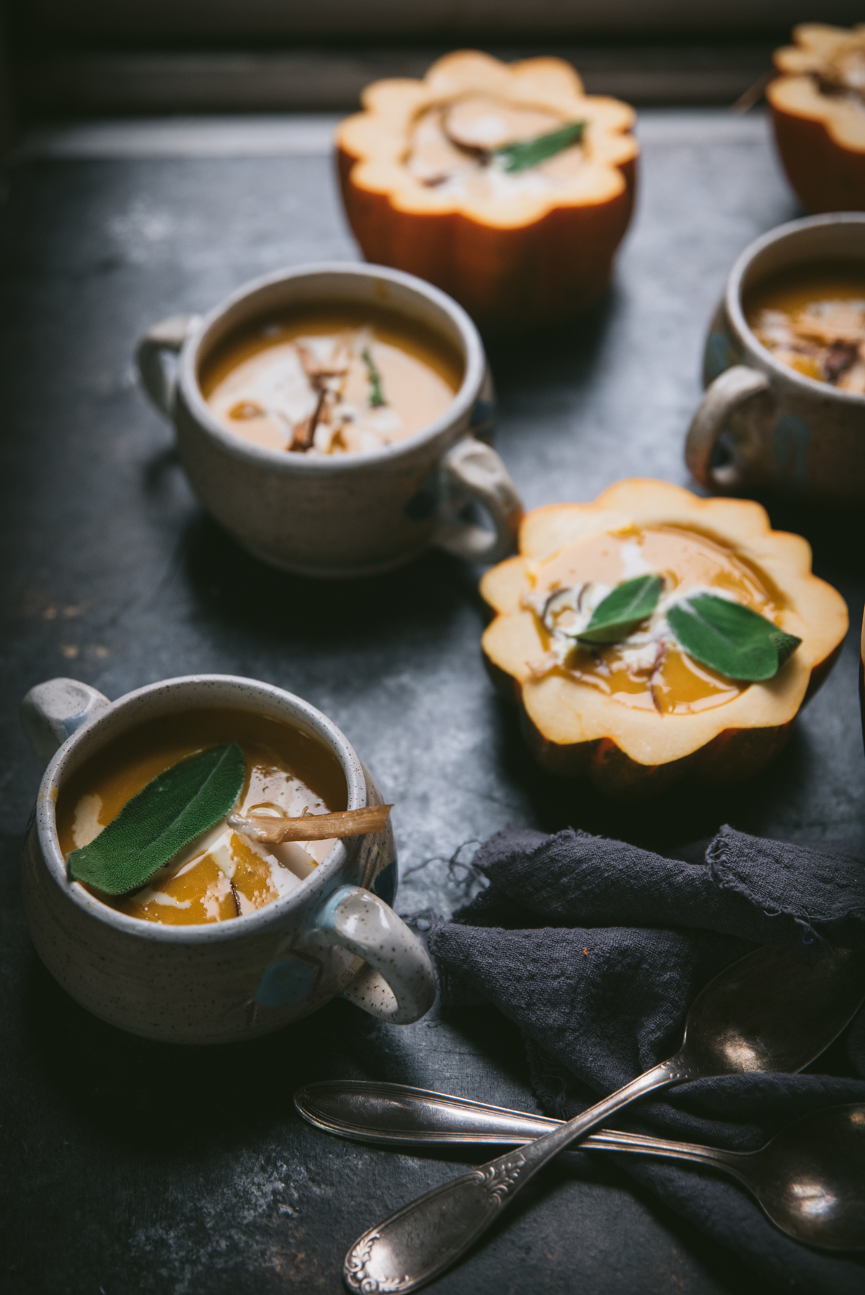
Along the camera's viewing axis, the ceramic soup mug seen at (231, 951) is 463 mm out.
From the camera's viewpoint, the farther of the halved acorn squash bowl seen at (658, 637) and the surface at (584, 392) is the surface at (584, 392).
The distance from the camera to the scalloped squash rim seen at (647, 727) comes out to 537 mm.
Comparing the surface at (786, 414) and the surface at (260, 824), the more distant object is the surface at (786, 414).
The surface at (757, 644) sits 550 mm from the camera.
